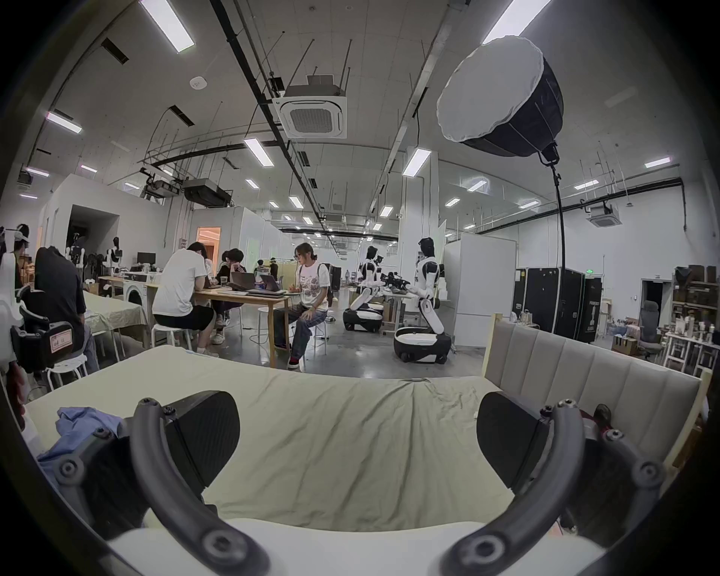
(1) Of the spot at (355, 208) and the spot at (443, 304), is the latter farther from the camera? Return JSON.
Solution: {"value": false}
(2) Compute the depth of the spot at (373, 290) in camera coordinates. Report lengths in feet. Return JSON.
Solution: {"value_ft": 12.7}
(3) which one closer to camera, the spot at (239, 209) or the spot at (243, 416)? Return JSON.
Solution: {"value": "spot at (243, 416)"}
(4) Depth to the spot at (530, 396), please. Report lengths in feet. Return JSON.
Solution: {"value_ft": 2.1}
(5) What's the 3D distance the spot at (530, 396) to the spot at (373, 290), in feet? Return JSON.
Solution: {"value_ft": 10.8}
(6) I'd like to know the distance between the spot at (243, 416) and the spot at (443, 304). Report lengths in feet. Return JSON.
Solution: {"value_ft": 11.3}
(7) Estimate the distance that separates the spot at (309, 148) and the spot at (239, 209). Report lengths in feet. Return JSON.
Solution: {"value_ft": 10.1}
